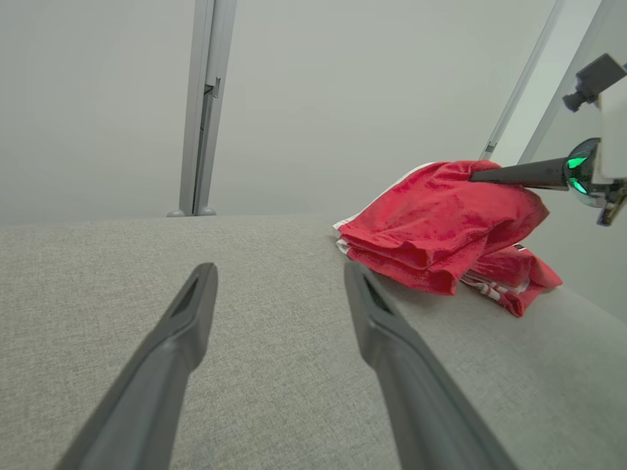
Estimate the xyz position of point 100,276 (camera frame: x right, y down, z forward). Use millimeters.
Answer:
(-165, 32, 231)

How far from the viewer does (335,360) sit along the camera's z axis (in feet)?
0.718

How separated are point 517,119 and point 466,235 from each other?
3.508 feet

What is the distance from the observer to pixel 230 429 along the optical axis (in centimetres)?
15.6

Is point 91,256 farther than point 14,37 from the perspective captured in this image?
No

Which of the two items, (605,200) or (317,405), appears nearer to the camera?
(317,405)

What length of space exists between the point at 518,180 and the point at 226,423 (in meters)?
0.318

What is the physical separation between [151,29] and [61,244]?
0.414 meters

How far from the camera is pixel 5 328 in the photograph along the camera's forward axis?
0.551 ft

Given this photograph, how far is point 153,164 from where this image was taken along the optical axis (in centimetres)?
59.7

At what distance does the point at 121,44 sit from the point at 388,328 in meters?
0.606

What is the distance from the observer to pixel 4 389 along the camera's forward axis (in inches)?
5.43

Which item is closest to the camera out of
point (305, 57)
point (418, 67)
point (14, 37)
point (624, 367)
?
point (624, 367)

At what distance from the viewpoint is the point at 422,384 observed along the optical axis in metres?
0.066

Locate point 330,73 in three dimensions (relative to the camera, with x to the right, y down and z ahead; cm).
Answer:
(3.4, -35.9, 73.0)

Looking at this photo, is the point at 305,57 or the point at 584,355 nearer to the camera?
the point at 584,355

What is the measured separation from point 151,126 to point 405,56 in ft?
2.043

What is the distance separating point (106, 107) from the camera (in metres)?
0.507

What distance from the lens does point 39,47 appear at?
42.0 cm

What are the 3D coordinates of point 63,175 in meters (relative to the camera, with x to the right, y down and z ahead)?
(-0.426, -0.103, 0.508)

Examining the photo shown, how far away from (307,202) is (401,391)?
0.827 metres

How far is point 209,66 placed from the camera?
1.914ft

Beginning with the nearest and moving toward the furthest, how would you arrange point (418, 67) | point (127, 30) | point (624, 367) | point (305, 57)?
point (624, 367) → point (127, 30) → point (305, 57) → point (418, 67)
